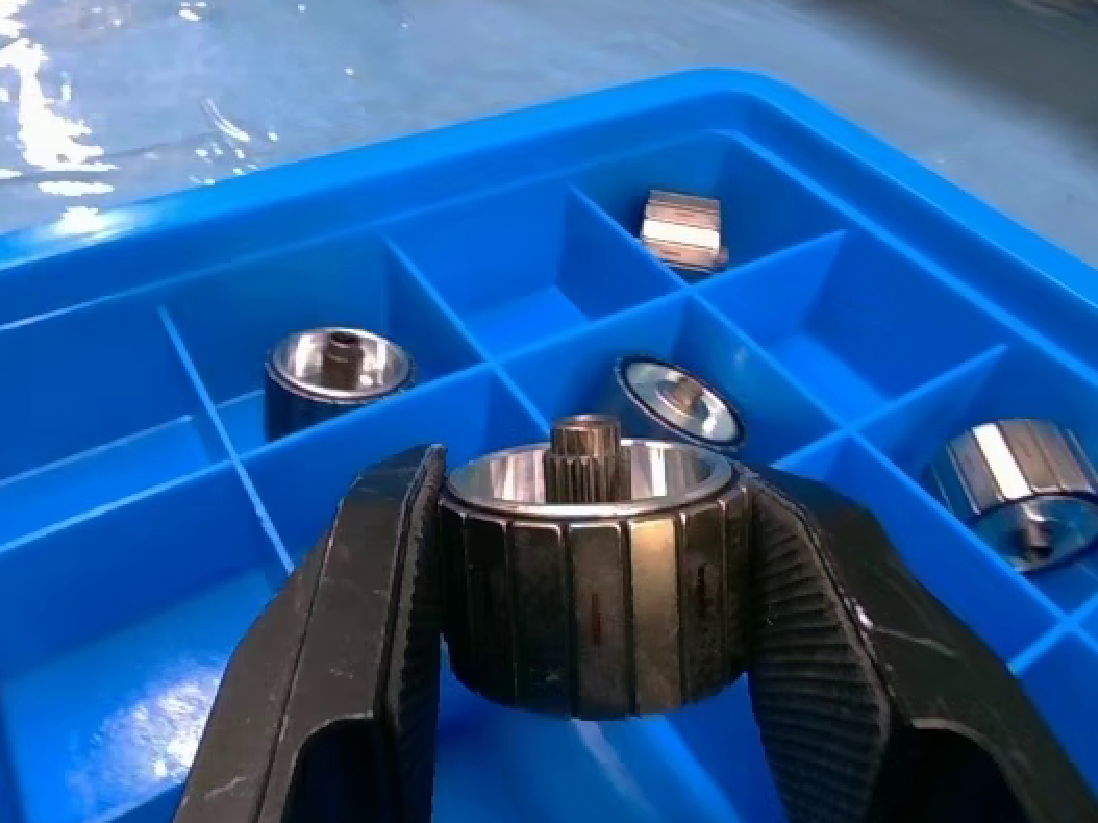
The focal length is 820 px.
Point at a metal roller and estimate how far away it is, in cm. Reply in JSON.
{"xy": [1019, 480], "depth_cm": 16.8}
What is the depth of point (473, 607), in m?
0.084
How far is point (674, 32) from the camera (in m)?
0.412
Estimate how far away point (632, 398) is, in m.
0.180
